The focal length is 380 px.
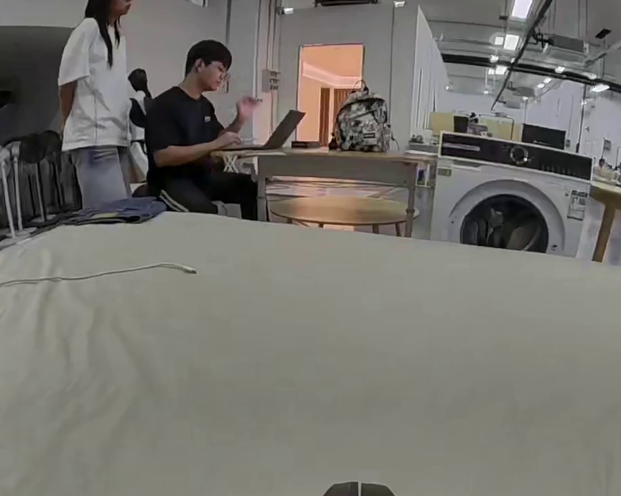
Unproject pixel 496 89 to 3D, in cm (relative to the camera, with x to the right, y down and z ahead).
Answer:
(379.7, -355.2, 724.1)

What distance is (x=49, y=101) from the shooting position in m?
4.80

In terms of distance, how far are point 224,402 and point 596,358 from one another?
0.47 meters

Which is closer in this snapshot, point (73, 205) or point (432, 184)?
point (432, 184)

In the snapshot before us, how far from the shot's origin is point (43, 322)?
49.4cm

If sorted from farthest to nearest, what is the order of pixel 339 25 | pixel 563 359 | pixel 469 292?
pixel 339 25, pixel 469 292, pixel 563 359

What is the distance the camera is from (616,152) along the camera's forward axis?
614.1cm

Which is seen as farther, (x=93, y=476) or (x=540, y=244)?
(x=540, y=244)

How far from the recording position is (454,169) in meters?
1.34

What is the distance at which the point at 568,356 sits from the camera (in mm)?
410

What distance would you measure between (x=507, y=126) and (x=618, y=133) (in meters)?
2.53

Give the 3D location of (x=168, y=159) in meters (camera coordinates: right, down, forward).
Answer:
(-0.659, -0.424, 1.717)

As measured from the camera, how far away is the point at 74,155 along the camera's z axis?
1514 millimetres

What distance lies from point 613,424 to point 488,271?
1.498 ft

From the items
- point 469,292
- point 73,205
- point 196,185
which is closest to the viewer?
point 469,292

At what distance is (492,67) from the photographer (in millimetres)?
7144

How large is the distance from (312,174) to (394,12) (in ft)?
17.68

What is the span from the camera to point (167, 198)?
1.73m

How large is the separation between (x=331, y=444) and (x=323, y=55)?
714.2 centimetres

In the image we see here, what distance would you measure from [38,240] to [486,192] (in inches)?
57.69

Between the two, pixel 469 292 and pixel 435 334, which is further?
pixel 469 292

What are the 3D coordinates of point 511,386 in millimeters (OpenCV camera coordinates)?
(220, 147, 360)

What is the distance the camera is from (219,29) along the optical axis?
584.4cm
